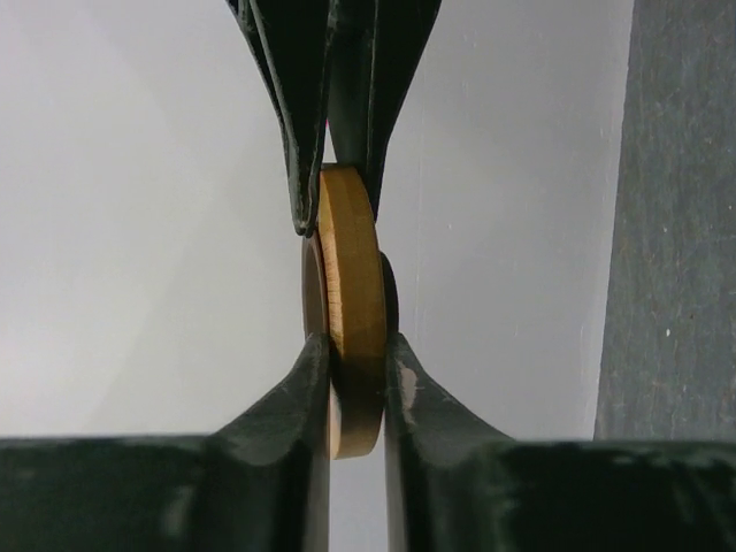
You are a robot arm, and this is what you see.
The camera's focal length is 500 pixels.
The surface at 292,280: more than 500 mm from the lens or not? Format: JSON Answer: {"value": true}
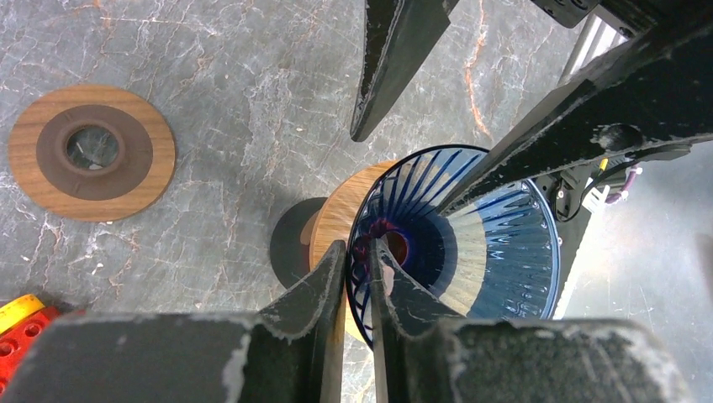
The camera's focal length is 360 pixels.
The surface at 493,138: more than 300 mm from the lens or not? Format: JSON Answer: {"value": true}
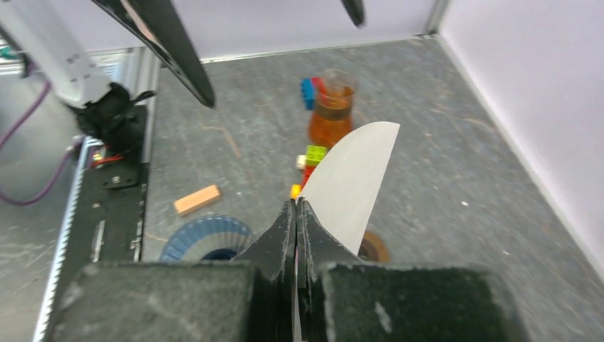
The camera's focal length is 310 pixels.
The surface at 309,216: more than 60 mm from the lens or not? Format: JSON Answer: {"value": true}
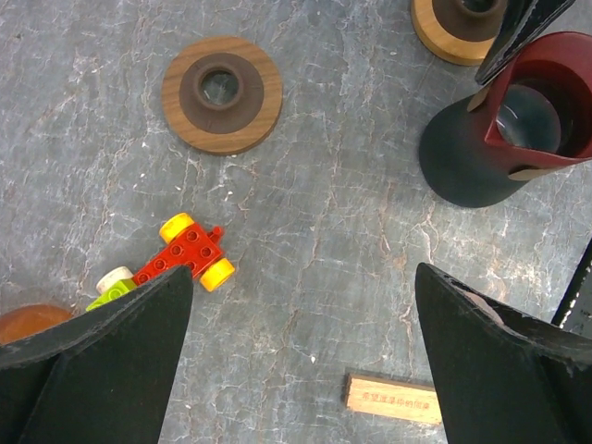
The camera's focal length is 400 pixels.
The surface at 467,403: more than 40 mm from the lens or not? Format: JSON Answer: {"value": true}
